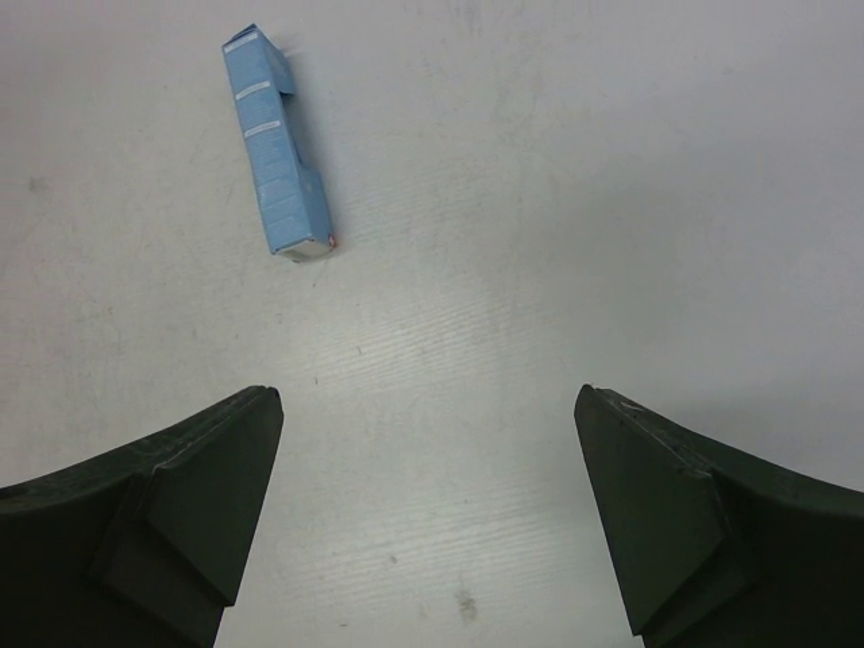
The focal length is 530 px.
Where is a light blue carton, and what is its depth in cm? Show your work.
Pixel: (289, 188)
Edges: (250, 26), (306, 260)
Span in pixels = √((306 - 250)² + (260 - 26)²) = 241 px
True span ≈ 16.8 cm
Depth = focal length × true span / span in pixels = 530 × 16.8 / 241 = 36.9 cm
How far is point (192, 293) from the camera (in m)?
0.403
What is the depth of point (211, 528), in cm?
10.7
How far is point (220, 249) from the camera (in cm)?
40.1
